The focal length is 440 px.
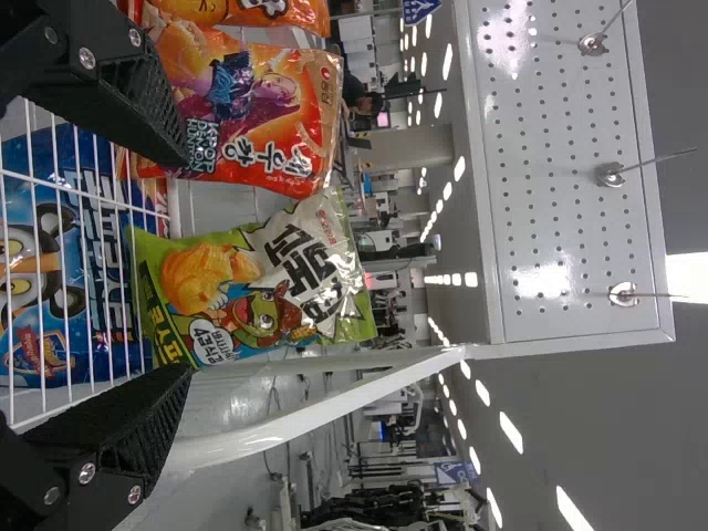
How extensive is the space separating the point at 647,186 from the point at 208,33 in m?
0.47

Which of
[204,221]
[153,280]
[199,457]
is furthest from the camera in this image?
[204,221]

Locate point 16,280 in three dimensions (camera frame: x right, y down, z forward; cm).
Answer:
(-33.4, 1.7, 42.1)

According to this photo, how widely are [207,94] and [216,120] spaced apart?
0.03m

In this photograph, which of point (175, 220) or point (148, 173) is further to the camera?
point (175, 220)

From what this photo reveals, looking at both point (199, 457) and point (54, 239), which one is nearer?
point (199, 457)

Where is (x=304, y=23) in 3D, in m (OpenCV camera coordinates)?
(-0.060, -0.266, 0.480)

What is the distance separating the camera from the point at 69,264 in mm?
432

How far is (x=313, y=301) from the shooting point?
0.42 meters

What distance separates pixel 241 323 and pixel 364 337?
12.3 centimetres

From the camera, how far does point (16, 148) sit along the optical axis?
424mm

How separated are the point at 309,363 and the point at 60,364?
0.24 metres

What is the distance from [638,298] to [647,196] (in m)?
0.11

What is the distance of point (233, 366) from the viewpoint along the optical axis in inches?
18.59

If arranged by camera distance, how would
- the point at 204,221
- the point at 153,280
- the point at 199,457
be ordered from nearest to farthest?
the point at 199,457 → the point at 153,280 → the point at 204,221

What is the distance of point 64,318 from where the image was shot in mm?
426

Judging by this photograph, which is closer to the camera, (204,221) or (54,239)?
(54,239)

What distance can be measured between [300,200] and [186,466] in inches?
11.92

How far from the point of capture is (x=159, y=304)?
401mm

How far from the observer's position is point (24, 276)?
422 millimetres

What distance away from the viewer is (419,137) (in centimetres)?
587.5

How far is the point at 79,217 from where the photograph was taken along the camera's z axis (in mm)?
433

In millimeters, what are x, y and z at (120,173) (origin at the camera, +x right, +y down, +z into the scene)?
(-240, -91, 436)
